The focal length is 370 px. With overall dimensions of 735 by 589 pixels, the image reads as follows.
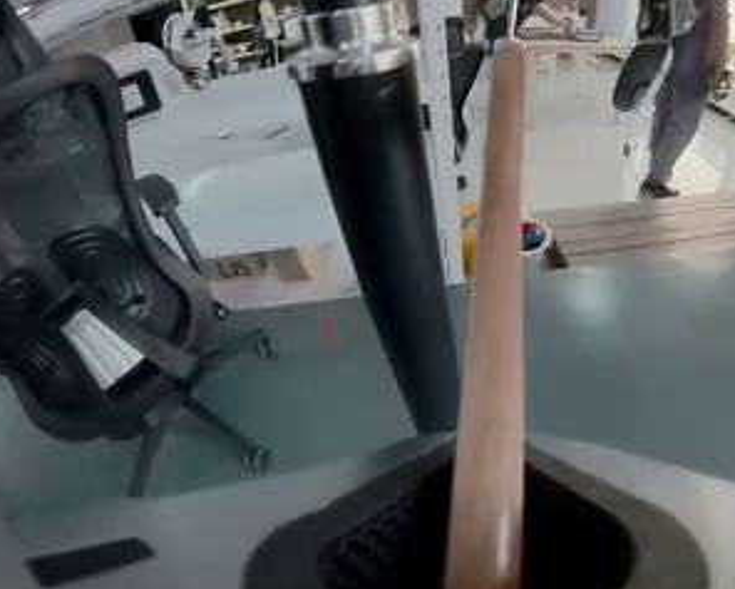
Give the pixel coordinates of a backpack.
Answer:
[664, 1]

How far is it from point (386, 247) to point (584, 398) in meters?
1.00

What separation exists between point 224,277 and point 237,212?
551 mm

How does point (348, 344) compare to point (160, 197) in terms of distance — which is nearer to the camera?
point (160, 197)

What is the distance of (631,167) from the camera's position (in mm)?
2129

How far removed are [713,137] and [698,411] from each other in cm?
314.1

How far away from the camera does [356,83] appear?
0.457 ft

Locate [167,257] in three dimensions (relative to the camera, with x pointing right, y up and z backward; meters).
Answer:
(-0.434, 0.072, -0.811)

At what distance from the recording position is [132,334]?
74.4 cm

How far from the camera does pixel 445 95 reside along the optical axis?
2.916 feet

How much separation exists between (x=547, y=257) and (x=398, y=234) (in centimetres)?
155.9

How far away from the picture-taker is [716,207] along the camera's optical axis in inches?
58.61

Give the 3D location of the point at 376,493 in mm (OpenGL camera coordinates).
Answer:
(0, -44, -81)

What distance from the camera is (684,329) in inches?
38.19

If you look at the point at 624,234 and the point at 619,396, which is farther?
the point at 624,234

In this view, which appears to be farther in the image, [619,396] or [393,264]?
[619,396]

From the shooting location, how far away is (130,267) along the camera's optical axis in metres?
0.75

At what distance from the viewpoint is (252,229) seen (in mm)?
1358
